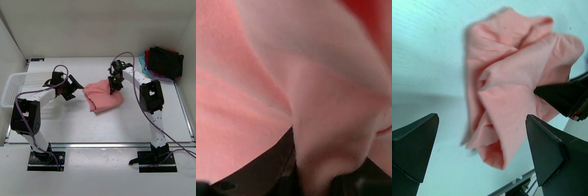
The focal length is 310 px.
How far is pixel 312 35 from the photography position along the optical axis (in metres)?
0.118

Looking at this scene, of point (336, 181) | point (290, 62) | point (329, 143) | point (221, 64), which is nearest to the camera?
point (336, 181)

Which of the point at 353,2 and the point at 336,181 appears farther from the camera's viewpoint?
the point at 353,2

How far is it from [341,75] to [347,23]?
2.0 cm

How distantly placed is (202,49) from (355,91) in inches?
3.03

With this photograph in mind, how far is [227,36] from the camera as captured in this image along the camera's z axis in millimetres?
145

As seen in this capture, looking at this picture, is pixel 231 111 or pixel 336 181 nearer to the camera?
pixel 336 181

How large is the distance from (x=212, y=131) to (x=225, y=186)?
0.305 feet

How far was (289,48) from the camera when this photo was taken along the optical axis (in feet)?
0.409

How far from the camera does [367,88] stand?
0.364 feet

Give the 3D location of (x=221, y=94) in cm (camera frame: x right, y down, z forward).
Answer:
(-3.5, -0.2, 15.9)

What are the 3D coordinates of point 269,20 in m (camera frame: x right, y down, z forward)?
(-0.009, -0.031, 0.127)

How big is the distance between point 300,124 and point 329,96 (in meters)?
0.014

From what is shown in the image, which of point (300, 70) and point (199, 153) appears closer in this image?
point (300, 70)

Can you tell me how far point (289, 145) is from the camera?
0.111 m

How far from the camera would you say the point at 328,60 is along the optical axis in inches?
4.47

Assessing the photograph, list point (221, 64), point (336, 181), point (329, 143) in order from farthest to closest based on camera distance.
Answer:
point (221, 64) → point (329, 143) → point (336, 181)

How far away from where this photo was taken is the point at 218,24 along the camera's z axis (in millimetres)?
143

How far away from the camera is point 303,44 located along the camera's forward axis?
12.0 cm

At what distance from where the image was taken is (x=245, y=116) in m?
0.157

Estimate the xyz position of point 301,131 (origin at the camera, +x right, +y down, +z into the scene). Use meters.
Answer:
(0.003, 0.012, 0.108)
